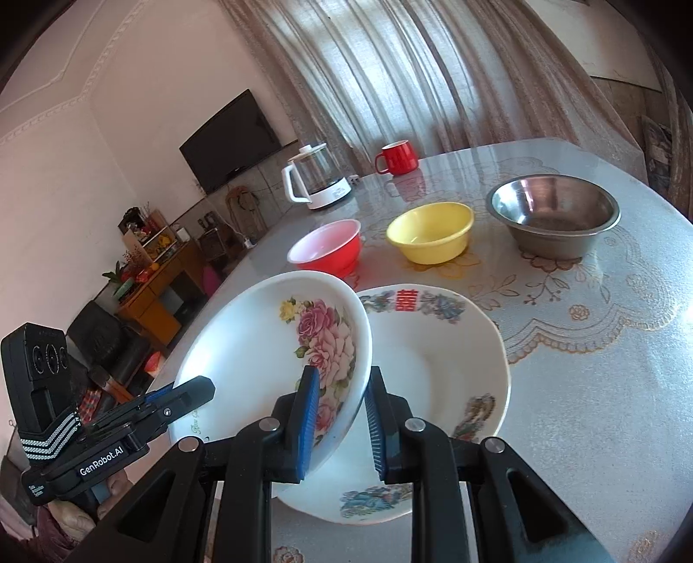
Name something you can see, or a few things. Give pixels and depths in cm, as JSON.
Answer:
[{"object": "yellow plastic bowl", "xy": [431, 232], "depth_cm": 34.8}]

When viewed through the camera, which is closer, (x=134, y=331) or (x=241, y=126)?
(x=241, y=126)

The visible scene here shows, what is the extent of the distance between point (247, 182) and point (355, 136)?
107.4cm

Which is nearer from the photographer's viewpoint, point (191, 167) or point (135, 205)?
point (191, 167)

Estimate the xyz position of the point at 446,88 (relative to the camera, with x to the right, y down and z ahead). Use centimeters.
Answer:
(68.6, -137.3, 119.7)

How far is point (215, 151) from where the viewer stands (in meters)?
1.918

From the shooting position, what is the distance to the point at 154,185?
7.530 feet

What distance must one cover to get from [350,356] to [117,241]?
3.387 meters

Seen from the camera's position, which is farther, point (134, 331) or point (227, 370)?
point (134, 331)

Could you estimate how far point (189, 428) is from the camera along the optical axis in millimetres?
142

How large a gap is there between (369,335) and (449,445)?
6.6cm

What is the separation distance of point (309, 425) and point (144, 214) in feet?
11.674

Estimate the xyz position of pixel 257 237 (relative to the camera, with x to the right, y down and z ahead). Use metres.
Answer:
(-0.767, -0.599, 2.338)

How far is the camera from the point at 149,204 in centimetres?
248.9

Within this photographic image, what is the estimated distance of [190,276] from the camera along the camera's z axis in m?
2.659

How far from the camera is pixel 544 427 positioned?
123 millimetres

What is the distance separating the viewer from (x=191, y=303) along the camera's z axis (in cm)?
284.0

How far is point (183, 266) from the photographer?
8.480ft
